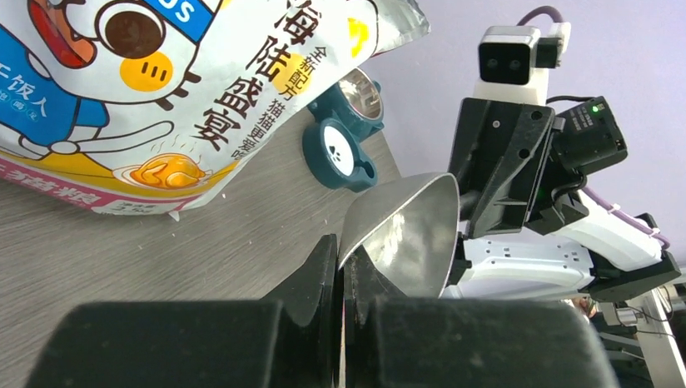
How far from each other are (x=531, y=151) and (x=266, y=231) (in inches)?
12.21

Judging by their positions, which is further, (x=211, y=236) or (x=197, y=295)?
(x=211, y=236)

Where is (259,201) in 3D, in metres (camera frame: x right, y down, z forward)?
(-0.106, 0.010, 0.457)

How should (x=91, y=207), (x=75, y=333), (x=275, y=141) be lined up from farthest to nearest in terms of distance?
(x=275, y=141) > (x=91, y=207) > (x=75, y=333)

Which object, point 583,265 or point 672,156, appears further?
point 672,156

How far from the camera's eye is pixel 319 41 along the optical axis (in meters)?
0.213

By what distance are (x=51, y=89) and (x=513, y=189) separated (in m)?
0.300

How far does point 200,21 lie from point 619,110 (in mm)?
768

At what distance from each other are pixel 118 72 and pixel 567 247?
612 mm

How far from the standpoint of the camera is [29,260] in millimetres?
254

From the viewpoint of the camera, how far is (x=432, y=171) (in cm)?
85.6

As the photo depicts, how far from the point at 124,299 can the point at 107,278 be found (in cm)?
2.2

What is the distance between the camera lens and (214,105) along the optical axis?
0.694 ft

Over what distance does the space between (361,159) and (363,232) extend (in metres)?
0.523

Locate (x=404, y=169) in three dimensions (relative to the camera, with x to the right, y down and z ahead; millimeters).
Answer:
(151, -60, 884)

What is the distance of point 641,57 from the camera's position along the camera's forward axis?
62.8 centimetres

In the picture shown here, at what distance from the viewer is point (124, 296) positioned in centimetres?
29.6

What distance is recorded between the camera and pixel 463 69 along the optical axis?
2.517ft

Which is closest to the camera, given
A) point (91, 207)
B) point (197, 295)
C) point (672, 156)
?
point (91, 207)

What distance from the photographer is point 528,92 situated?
0.296m

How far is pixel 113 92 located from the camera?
6.61 inches

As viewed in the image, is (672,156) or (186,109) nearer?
(186,109)

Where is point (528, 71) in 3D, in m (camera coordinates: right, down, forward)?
(0.148, -0.098, 0.286)
